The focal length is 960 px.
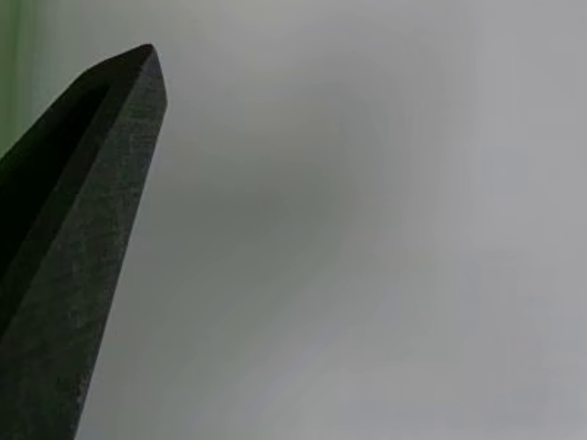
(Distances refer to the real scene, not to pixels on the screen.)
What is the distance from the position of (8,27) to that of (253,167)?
0.085 metres

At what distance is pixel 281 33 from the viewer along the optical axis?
299mm

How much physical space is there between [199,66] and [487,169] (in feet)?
0.309

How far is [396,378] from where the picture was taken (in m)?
0.285

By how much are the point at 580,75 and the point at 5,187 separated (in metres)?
0.238

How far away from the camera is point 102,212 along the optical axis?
104 millimetres

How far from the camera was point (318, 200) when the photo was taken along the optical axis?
292 mm

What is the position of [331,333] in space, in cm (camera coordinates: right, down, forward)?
(1.2, 3.3, 28.7)

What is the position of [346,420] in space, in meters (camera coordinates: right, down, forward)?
(0.016, 0.057, 0.284)

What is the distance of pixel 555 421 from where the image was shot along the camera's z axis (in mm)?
283

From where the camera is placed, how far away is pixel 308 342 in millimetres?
287

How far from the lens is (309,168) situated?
293mm

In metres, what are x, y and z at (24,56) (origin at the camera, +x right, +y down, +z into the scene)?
(-0.079, -0.050, 0.298)

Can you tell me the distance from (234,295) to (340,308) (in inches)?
1.22

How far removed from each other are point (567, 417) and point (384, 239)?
0.249 feet

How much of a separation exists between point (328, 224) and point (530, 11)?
3.76 inches

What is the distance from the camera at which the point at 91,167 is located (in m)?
0.099

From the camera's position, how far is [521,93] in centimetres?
29.6
